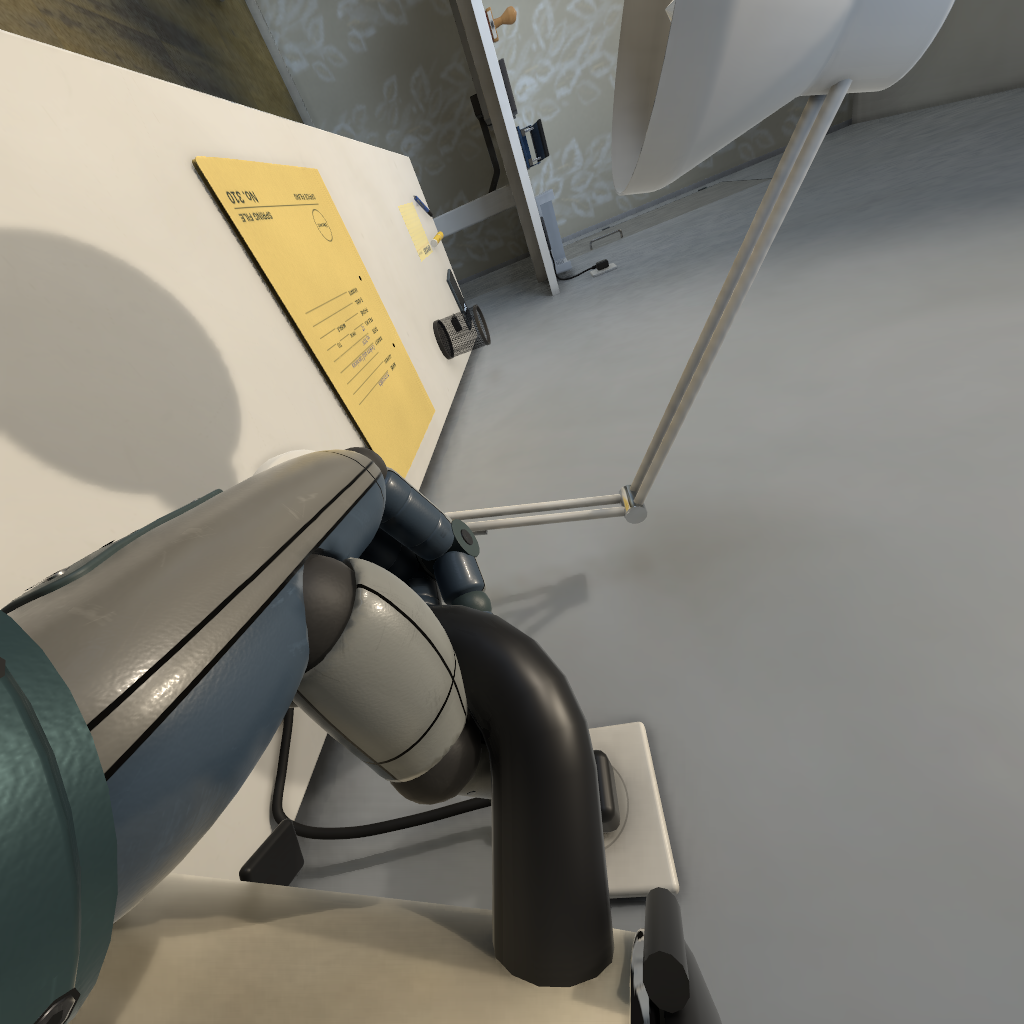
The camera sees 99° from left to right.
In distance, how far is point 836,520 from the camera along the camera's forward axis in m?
0.352

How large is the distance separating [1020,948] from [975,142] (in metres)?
1.781

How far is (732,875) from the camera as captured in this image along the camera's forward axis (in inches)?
8.31

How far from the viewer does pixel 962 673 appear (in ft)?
0.795

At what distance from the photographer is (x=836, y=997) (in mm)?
173

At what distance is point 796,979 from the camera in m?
0.180

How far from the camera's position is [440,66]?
217.2 cm

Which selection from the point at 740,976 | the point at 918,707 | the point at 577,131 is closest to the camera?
the point at 740,976

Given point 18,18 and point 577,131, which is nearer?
point 18,18

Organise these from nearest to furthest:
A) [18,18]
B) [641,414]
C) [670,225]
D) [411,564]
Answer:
1. [411,564]
2. [641,414]
3. [18,18]
4. [670,225]

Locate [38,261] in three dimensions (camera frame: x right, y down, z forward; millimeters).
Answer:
(-257, -136, 235)

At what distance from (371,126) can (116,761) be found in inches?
124.69

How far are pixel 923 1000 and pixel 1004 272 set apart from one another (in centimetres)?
80.2

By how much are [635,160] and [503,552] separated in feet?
1.119

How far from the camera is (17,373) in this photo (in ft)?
0.700

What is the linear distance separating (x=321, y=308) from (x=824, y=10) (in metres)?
0.459

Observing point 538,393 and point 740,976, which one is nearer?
point 740,976

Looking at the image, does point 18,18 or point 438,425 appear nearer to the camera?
point 438,425

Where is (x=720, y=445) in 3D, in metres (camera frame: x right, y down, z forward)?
(0.234, -0.075, 0.485)

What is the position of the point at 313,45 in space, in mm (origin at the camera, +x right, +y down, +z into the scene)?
(-984, -2312, 2144)

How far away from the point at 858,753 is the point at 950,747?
41 mm

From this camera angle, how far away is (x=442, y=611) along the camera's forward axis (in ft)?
0.368

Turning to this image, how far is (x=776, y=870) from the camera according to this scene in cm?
20.7
